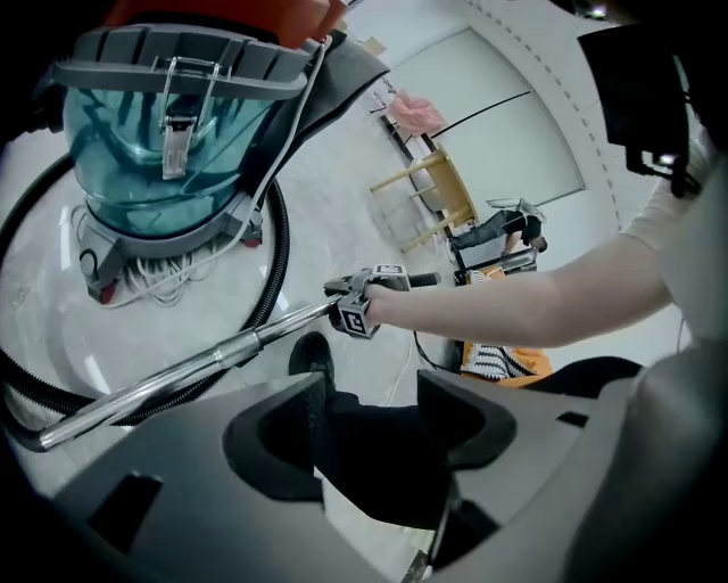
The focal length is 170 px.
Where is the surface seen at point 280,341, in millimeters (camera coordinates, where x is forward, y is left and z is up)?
(366, 201, -118)

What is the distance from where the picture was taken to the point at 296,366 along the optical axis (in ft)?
1.17

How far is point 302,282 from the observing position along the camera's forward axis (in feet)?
1.49

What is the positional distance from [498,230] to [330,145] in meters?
2.16

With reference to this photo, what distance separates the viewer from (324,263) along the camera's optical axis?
1.754ft

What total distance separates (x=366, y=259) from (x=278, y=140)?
55.1 centimetres

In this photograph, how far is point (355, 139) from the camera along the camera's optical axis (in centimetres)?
106.6

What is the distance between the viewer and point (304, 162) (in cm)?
57.9

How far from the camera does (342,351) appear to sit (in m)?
0.49

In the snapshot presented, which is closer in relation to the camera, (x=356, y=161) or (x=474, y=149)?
(x=356, y=161)

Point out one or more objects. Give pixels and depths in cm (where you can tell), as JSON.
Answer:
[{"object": "wooden stool", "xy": [453, 187], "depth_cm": 69.9}, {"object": "white wall", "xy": [501, 115]}]

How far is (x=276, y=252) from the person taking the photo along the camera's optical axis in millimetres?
401

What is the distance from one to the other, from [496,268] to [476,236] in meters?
0.60

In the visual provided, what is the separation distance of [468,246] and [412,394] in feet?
7.00

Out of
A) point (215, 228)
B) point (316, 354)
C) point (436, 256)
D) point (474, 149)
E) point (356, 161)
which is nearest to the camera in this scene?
point (215, 228)

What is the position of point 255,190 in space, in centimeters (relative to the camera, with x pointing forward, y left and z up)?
(26.2, 20.9, 18.6)

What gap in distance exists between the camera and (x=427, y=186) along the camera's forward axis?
185.0 centimetres

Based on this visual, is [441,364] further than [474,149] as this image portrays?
No
